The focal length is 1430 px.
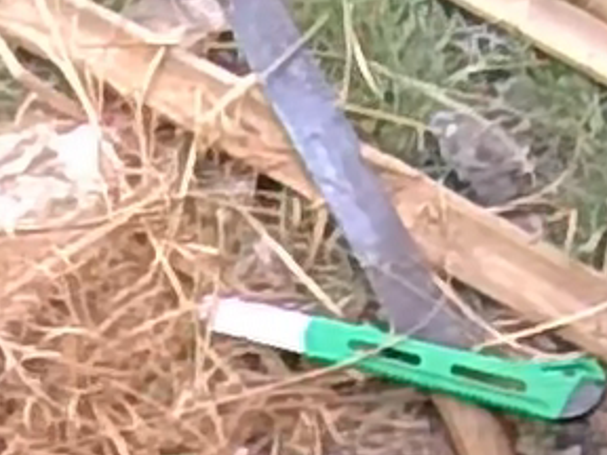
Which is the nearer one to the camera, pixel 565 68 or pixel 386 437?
pixel 386 437

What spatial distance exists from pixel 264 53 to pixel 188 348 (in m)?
0.17

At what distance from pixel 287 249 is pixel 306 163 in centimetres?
4.5

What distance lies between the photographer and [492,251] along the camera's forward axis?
2.395 feet

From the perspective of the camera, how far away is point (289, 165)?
733mm

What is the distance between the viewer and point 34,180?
0.67m

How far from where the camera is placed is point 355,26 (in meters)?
0.76

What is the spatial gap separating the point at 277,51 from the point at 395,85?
64mm

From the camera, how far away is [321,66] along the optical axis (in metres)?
0.75

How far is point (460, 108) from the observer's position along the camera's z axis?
2.452 feet

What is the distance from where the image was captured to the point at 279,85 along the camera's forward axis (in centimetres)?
74.4

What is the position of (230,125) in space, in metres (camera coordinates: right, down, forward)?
(-0.037, -0.052, 0.721)

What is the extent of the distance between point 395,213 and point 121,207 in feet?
0.47

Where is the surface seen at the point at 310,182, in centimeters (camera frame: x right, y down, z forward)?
(0.4, -2.3, 72.7)

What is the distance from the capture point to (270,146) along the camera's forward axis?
0.74 metres

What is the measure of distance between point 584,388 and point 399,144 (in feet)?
0.53

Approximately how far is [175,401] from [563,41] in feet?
0.94

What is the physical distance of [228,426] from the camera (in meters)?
0.68

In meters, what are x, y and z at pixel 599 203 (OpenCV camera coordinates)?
(0.150, -0.012, 0.733)
